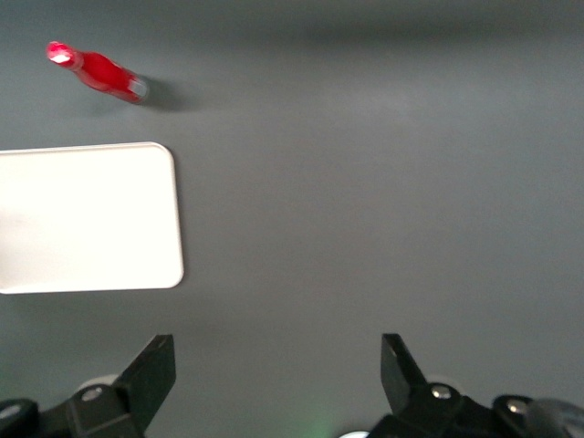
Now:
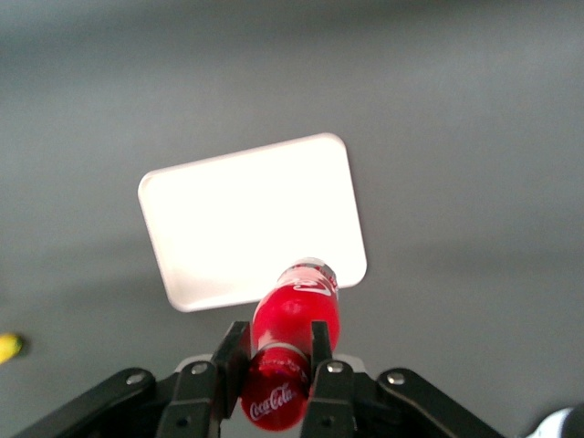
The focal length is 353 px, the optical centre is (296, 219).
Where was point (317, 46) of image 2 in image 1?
[154, 63]
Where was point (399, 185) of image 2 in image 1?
[217, 203]
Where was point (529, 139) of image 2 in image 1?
[336, 178]
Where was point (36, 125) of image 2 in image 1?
out of view
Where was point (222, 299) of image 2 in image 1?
[39, 290]
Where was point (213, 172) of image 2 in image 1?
[45, 165]
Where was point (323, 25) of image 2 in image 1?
[162, 46]
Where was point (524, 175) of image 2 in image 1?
[329, 210]
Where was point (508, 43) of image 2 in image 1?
[322, 90]
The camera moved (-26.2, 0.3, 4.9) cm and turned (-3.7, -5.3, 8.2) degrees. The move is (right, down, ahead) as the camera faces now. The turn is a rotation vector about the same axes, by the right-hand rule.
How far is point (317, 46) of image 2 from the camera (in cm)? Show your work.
Match in image 1: (154, 63)
Lens distortion: small
Without the rotation = (154, 63) rotated by (3.7, 5.3, -8.2) degrees = (165, 61)
Parallax in x = 165 − 317 = -152 px
Pixels from centre = 165 − 296 = -131 px
Depth = (focal length × move right − pixels from centre × move ahead) / parallax = (353 × (-26.2) − (-131) × 4.9) / (-152) = (-9248.6 − (-641.9)) / (-152) = -8606.7 / (-152) = 56.6 cm
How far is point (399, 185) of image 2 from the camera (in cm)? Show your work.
Match in image 1: (217, 203)
Lens distortion: small
Without the rotation = (217, 203) rotated by (3.7, 5.3, -8.2) degrees = (247, 190)
Parallax in x = 247 − 399 = -152 px
Pixels from centre = 247 − 296 = -49 px
Depth = (focal length × move right − pixels from centre × move ahead) / parallax = (353 × (-26.2) − (-49) × 4.9) / (-152) = (-9248.6 − (-240.1)) / (-152) = -9008.5 / (-152) = 59.3 cm
